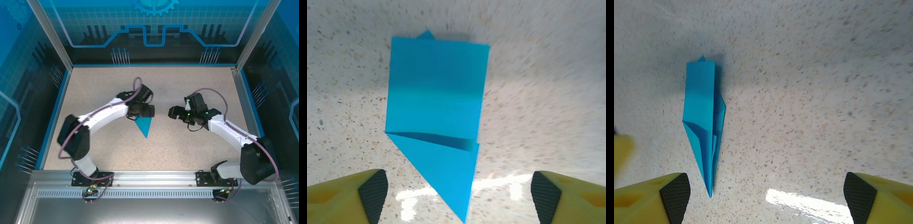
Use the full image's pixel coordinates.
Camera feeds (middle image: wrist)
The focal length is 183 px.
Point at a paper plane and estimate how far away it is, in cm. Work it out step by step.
Pixel: (435, 122)
Edge pixels: (386, 120), (478, 130)
Apparent span = √((478 - 386)² + (130 - 120)²) = 93 px
Actual span ≈ 9.5 cm
Depth = focal length × actual span / apparent span = 183 × 9.5 / 93 = 18.7 cm
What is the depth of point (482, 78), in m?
0.176
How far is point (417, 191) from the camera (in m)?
0.197
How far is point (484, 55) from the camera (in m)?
0.172
